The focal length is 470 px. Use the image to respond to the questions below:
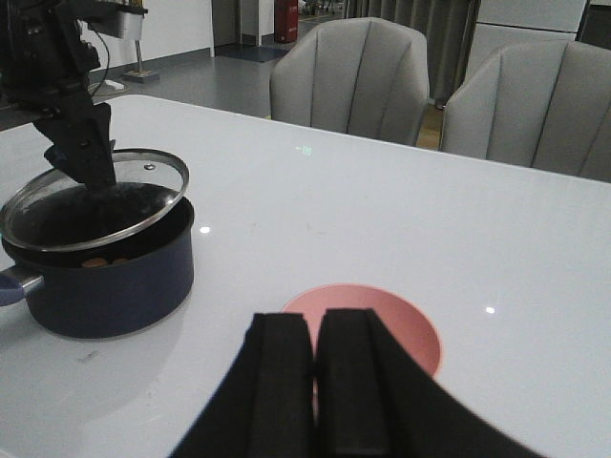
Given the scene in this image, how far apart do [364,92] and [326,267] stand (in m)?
0.926

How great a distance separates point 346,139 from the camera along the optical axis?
94.4 cm

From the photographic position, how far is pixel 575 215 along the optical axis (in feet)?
2.287

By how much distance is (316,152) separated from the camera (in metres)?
0.883

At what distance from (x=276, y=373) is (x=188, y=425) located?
1.062ft

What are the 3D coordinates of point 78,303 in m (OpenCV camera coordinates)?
(-0.195, 0.075, 0.412)

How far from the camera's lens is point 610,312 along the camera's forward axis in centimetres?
49.9

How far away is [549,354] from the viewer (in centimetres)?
45.1

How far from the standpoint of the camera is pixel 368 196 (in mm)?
732

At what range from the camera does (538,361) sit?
17.37 inches

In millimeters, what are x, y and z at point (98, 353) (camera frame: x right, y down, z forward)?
(-185, 123, 429)

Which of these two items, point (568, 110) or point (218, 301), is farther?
point (568, 110)

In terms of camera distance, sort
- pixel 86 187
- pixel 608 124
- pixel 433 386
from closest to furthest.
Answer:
pixel 433 386 < pixel 86 187 < pixel 608 124

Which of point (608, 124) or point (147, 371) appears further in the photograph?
point (608, 124)

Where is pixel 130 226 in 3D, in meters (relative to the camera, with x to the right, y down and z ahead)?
(-0.151, 0.007, 0.414)

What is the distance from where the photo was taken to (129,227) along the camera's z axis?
0.413 meters

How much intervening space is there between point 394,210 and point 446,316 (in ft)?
0.762

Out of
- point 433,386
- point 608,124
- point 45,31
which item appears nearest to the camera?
point 433,386

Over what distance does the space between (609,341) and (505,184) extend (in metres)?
0.361

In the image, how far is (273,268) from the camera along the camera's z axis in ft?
1.813

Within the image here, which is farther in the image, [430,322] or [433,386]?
[430,322]

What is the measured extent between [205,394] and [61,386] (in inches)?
4.74

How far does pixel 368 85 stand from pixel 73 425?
1.189 metres
